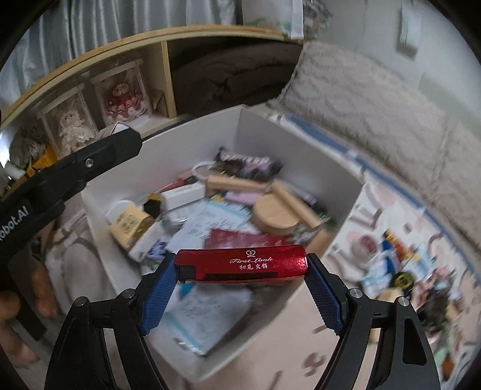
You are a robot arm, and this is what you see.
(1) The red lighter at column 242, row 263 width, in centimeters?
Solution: 2.1 centimeters
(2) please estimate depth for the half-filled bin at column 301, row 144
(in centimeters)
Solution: 27.5 centimeters
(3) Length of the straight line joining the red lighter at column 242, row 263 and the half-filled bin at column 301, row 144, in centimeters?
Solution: 23.7 centimeters
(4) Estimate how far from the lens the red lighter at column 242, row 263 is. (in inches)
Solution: 4.0 inches
